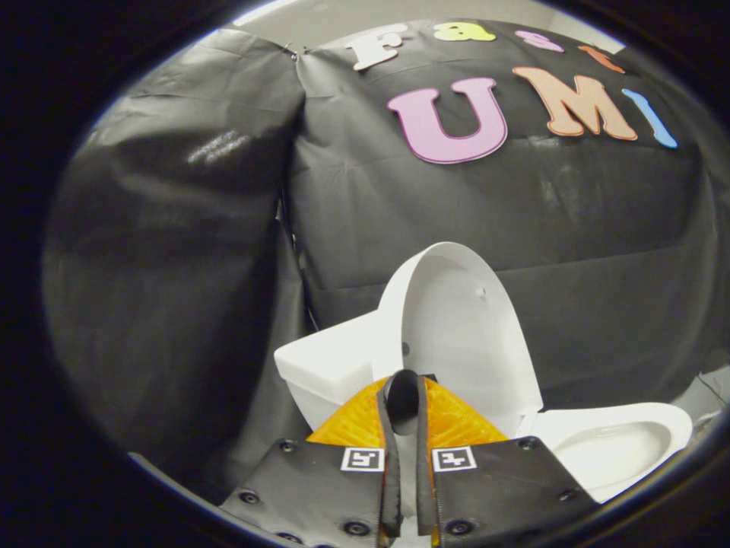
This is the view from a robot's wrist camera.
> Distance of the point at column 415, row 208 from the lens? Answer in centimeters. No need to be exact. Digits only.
58
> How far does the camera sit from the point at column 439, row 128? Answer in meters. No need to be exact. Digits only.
0.52
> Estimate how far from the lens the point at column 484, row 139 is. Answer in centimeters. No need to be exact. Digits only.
47
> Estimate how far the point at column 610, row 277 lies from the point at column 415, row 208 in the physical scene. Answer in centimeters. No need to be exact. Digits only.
54
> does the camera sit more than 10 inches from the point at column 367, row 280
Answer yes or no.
Yes
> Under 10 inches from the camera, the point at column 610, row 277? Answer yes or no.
No
